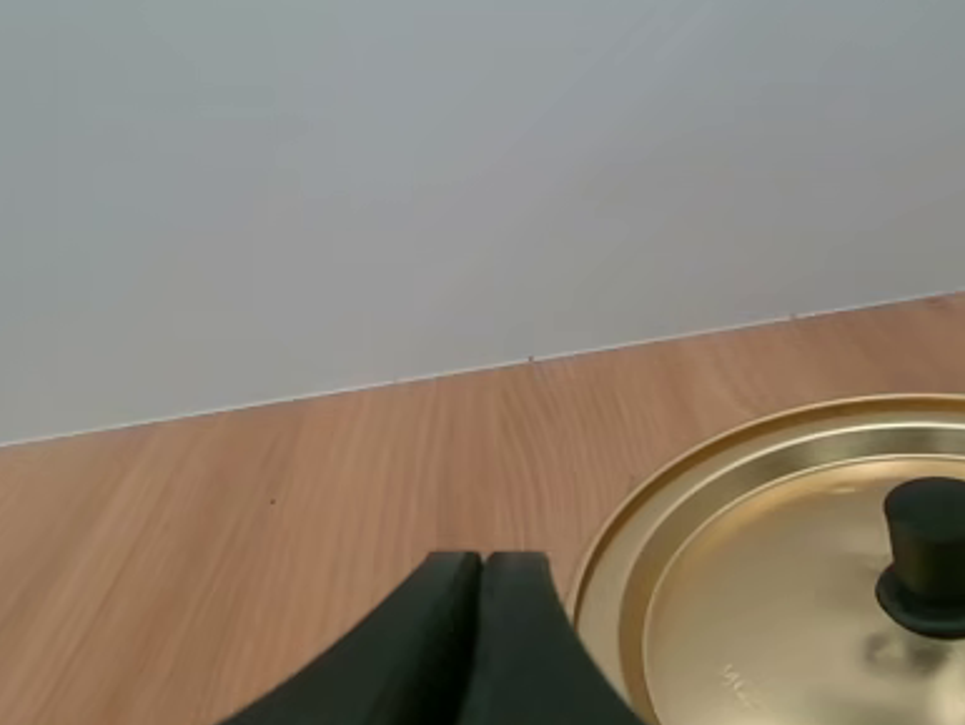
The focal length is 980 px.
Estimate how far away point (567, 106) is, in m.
0.45
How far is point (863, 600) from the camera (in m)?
0.22
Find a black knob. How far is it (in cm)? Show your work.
Location: (943, 558)
Edges: (942, 477), (942, 638)
Size in the image = 638 − 477 = 161 px
True size ≈ 3.4 cm
Distance = focal length × true size / size in the image = 980 × 3.4 / 161 = 20.7 cm
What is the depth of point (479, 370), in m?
0.50
